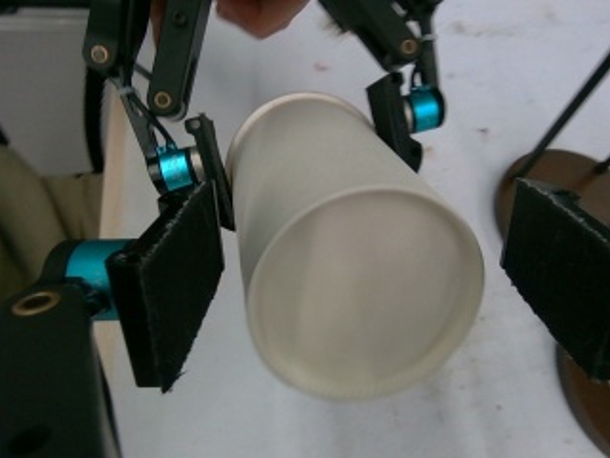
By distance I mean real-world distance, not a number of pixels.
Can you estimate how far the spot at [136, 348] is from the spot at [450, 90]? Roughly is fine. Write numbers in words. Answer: Thirty-two centimetres.
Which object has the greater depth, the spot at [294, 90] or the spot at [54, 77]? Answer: The spot at [54, 77].
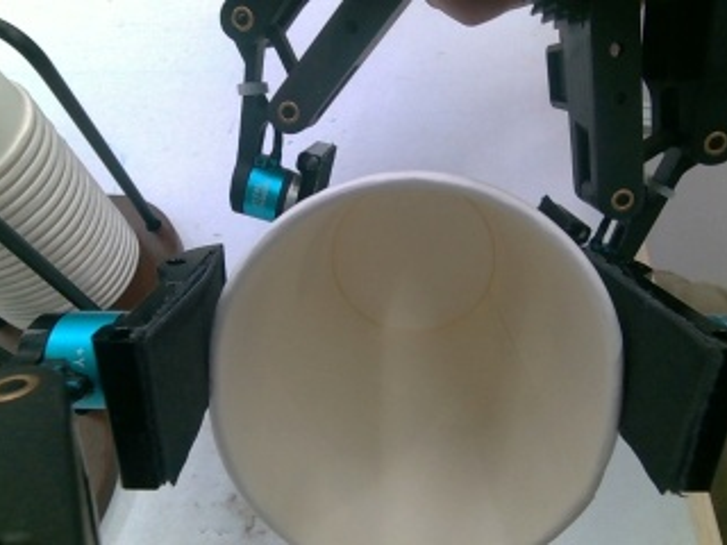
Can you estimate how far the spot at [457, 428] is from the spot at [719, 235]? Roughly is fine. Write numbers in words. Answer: One hundred thirty centimetres.
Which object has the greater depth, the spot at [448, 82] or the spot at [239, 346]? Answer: The spot at [448, 82].
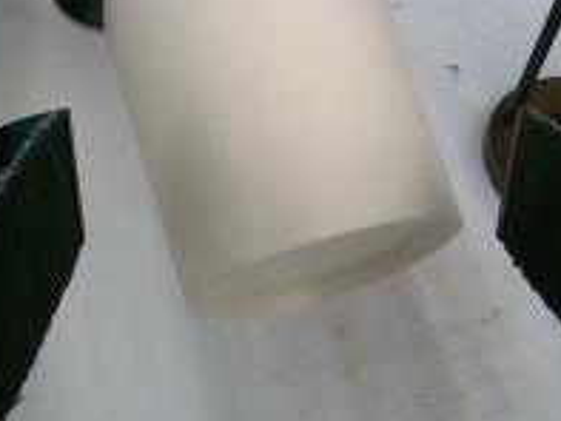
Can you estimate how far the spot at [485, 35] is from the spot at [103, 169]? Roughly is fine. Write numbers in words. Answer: Twenty-three centimetres.
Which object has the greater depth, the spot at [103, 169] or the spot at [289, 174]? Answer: The spot at [103, 169].
